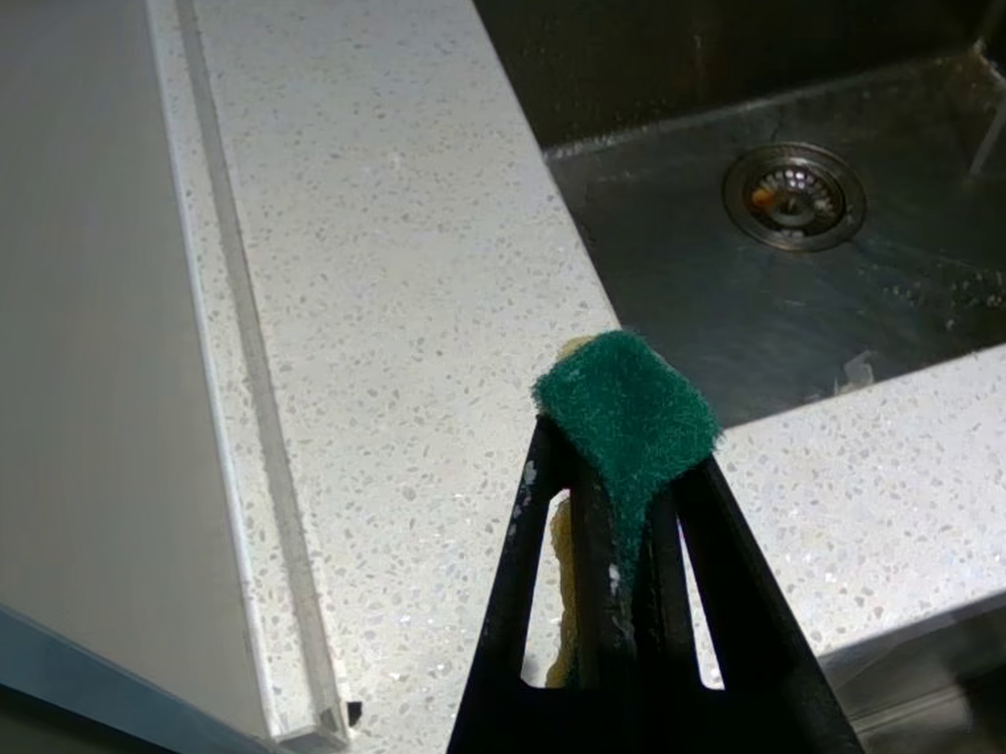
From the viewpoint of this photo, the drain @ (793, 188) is 733 mm away.
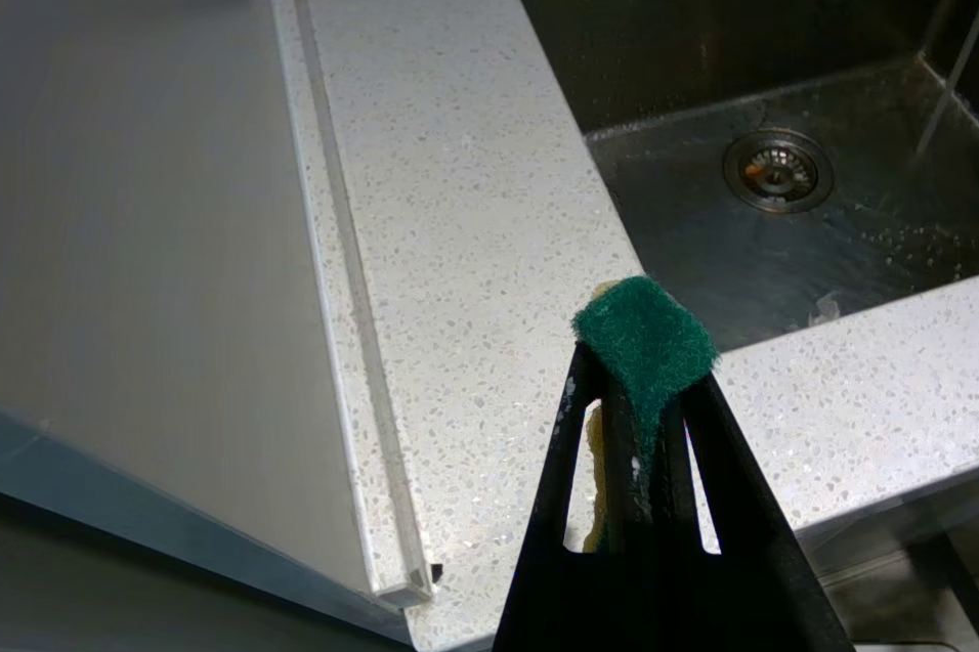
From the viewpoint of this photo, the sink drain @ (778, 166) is 729 mm away.
